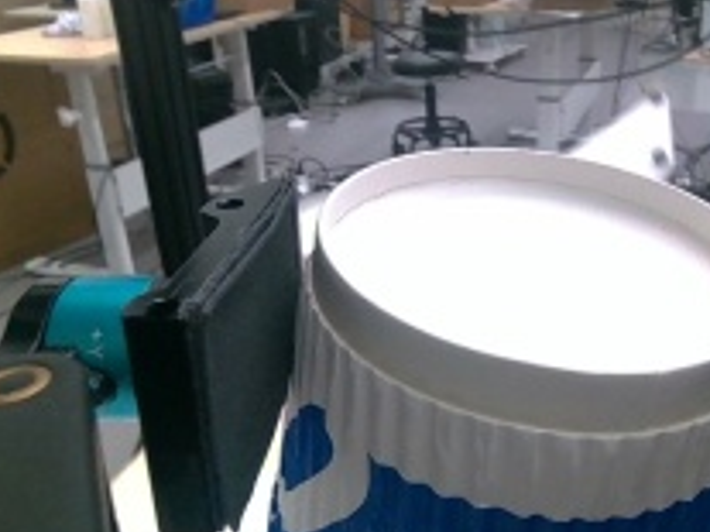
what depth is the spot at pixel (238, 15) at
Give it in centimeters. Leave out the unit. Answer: 243.7
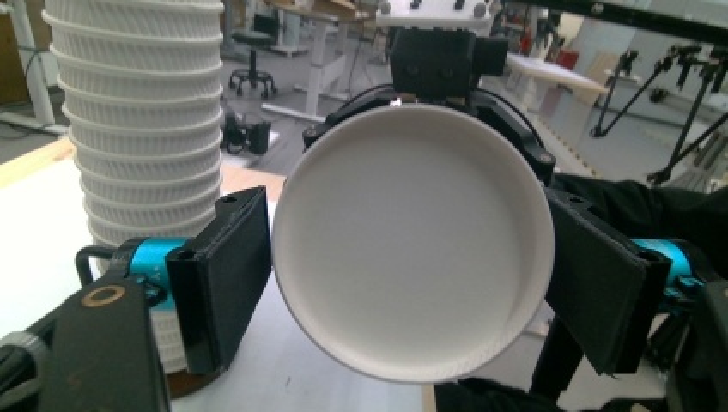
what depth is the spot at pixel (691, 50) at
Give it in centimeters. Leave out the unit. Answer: 149.2
